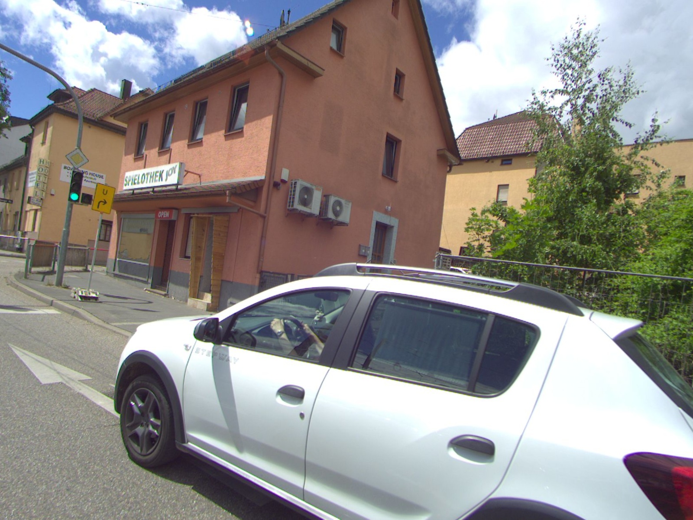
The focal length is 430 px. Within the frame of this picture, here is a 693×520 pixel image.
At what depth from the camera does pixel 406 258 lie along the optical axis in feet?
50.3

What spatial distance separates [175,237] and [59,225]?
1572cm

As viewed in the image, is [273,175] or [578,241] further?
[273,175]

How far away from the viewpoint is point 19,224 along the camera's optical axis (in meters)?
28.2

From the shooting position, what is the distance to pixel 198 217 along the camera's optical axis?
11951 mm

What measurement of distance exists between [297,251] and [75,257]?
11.4 m

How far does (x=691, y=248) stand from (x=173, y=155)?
13.6m

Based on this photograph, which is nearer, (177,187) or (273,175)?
(273,175)

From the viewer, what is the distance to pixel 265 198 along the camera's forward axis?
10.6m

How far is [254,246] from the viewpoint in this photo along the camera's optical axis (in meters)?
10.6

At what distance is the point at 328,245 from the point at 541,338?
419 inches

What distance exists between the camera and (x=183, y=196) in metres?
11.4

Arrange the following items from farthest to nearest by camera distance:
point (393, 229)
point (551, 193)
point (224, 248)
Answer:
point (393, 229), point (224, 248), point (551, 193)

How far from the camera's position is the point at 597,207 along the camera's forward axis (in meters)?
7.89

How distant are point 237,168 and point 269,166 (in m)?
1.36

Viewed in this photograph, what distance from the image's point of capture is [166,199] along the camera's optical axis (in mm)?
12526

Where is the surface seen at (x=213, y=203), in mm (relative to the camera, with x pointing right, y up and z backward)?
(-3610, 1460, -11477)

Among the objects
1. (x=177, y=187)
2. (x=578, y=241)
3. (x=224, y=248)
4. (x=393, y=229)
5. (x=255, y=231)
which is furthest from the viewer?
(x=393, y=229)

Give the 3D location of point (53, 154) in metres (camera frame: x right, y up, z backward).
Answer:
(-17.39, 6.01, -24.79)

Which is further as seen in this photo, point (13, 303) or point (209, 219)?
point (209, 219)

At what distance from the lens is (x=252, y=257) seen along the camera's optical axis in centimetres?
1054

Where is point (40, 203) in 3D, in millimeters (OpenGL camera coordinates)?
(-17831, 3181, -24182)

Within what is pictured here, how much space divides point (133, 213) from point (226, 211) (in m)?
6.43
